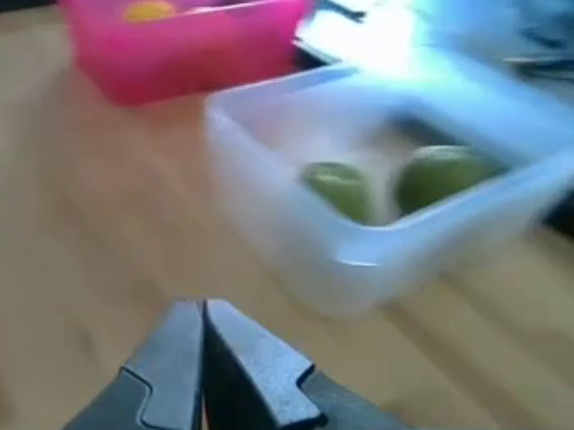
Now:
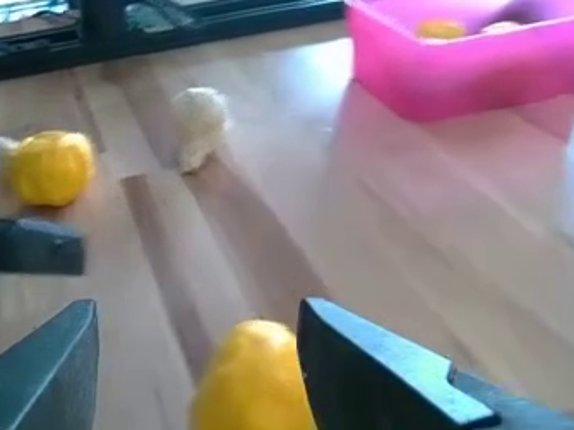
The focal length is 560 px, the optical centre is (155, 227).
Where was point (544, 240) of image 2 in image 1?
[202, 223]
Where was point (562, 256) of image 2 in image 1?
[215, 237]
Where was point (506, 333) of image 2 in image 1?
[137, 322]
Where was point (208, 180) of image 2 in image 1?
out of view
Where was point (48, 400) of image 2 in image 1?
on the gripper
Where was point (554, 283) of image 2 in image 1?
[198, 266]
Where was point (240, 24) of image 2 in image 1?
out of view
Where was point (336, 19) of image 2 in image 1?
out of view
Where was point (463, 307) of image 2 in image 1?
[103, 298]
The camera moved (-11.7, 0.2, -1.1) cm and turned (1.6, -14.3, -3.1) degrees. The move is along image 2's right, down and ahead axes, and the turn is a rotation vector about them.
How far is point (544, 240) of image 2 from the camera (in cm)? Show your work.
Match in image 1: (202, 223)
Lens distortion: small
With the camera's turn undone = (202, 223) rotated by (-1.6, 14.3, 3.1) degrees = (349, 246)
Disparity in x = 349 − 544 = -195 px
Pixels from centre = 349 − 155 = 194 px
Depth = (focal length × move right − pixels from centre × move ahead) / disparity = (560 × (-11.7) − 194 × (-1.1)) / (-195) = (-6552 − (-213.4)) / (-195) = -6338.6 / (-195) = 32.5 cm
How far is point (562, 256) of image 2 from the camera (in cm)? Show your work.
Match in image 1: (215, 237)
Lens distortion: small
With the camera's turn undone = (215, 237) rotated by (-1.6, 14.3, 3.1) degrees = (362, 261)
Disparity in x = 362 − 562 = -200 px
Pixels from centre = 362 − 155 = 207 px
Depth = (focal length × move right − pixels from centre × move ahead) / disparity = (560 × (-11.7) − 207 × (-1.1)) / (-200) = (-6552 − (-227.7)) / (-200) = -6324.3 / (-200) = 31.6 cm
